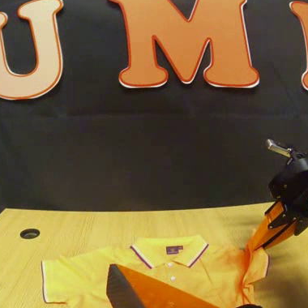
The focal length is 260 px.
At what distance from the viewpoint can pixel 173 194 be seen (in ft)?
2.48

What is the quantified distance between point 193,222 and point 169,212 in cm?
9.6

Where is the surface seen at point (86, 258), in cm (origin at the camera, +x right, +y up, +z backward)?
(-13.4, -26.8, -52.7)

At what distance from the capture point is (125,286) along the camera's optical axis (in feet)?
0.42

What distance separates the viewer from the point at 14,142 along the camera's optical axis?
675 mm

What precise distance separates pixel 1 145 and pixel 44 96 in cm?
22.2

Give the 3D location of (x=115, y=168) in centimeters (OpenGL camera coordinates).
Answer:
(-10.7, -4.5, -72.0)

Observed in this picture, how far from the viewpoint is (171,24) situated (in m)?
0.61

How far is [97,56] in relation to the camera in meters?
0.62

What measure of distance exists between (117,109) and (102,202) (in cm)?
31.1

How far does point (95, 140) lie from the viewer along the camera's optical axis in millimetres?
694

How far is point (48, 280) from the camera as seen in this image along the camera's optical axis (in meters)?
0.44

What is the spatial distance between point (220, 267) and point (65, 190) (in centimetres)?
50.2

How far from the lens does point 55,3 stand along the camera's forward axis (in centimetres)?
57.2
